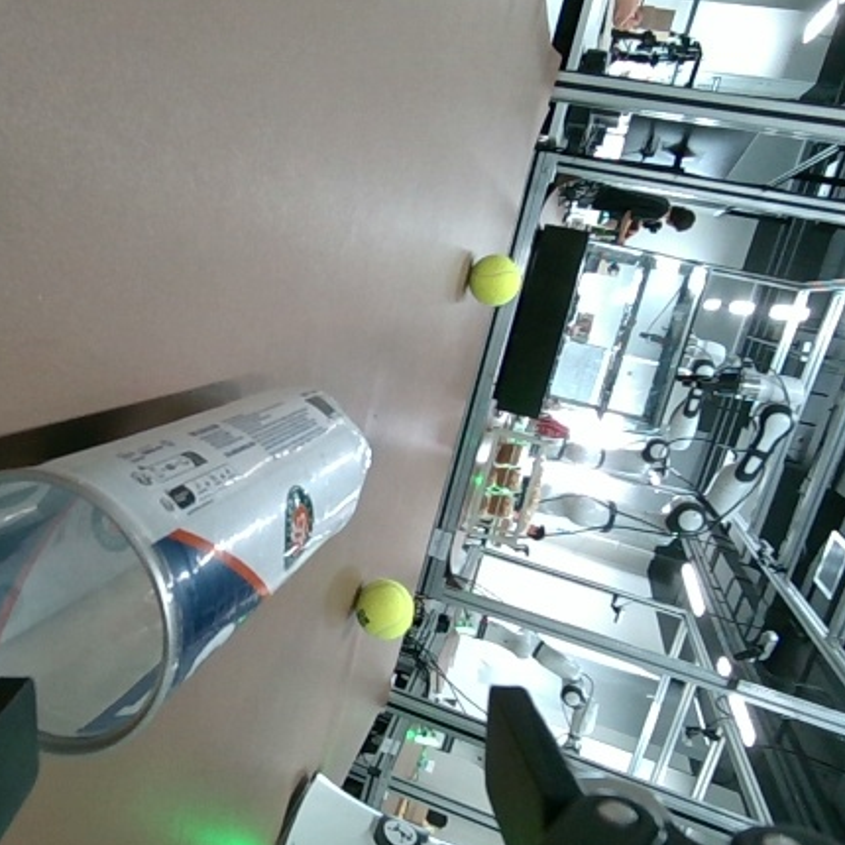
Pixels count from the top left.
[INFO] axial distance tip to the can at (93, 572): 9.2 cm
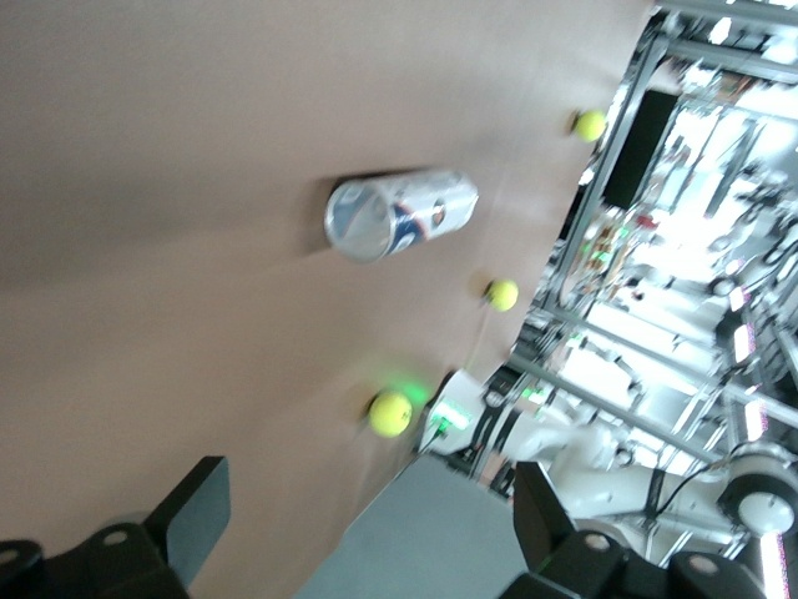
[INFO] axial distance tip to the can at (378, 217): 29.2 cm
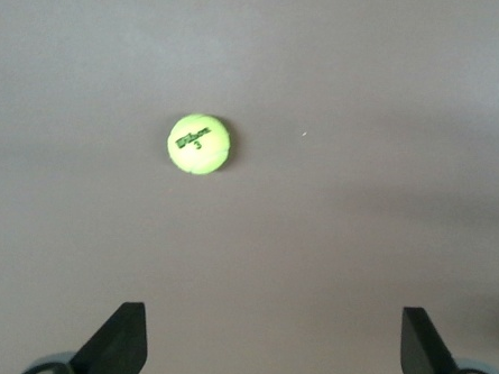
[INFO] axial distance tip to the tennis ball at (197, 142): 31.6 cm
